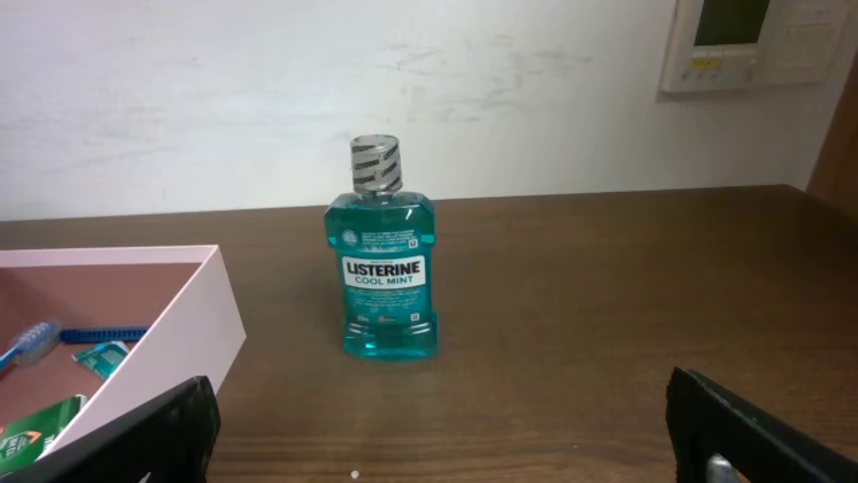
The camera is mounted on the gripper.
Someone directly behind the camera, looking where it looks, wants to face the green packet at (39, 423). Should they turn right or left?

Left.

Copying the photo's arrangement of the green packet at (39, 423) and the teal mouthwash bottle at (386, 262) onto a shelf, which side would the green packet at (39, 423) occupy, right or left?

Left.

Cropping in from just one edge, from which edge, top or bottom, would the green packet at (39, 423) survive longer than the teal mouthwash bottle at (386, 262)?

Top.

